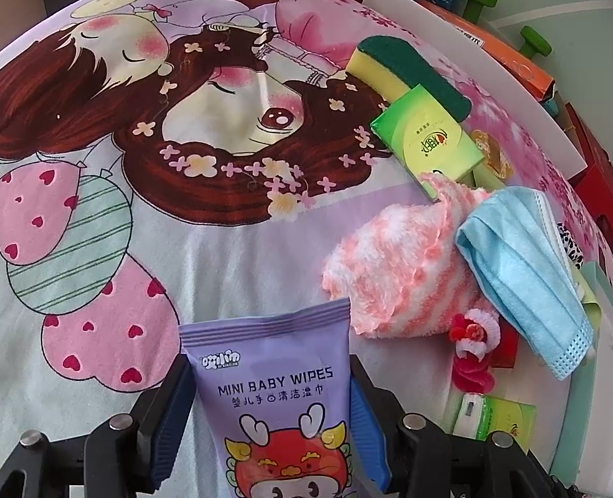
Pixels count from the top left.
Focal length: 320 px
**Question:** Which is farther from the spot the photo was taken from, the surface at (463, 160) or the surface at (211, 207)?
Options: the surface at (463, 160) | the surface at (211, 207)
**Answer:** the surface at (463, 160)

**Question:** Distance of the surface at (155, 73) relative to the surface at (475, 184)?
Options: 23.9 cm | 43.9 cm | 80.5 cm | 13.0 cm
**Answer:** 23.9 cm

**Question:** How far is the surface at (192, 483) from me, looking through this camera?
Options: 9.9 cm | 19.9 cm | 2.4 cm | 4.9 cm
**Answer:** 9.9 cm

**Question:** How far back from the lens is the surface at (327, 147)?
Options: 34.9 cm | 18.5 cm
**Answer:** 18.5 cm

**Question:** What's the distance from my viewpoint to the surface at (30, 298)?
Options: 10.3 cm | 6.5 cm
**Answer:** 10.3 cm

**Question:** At what distance from the camera does the surface at (475, 184) appear?
Options: 21.7 cm | 104.0 cm | 9.9 cm | 47.5 cm
**Answer:** 21.7 cm

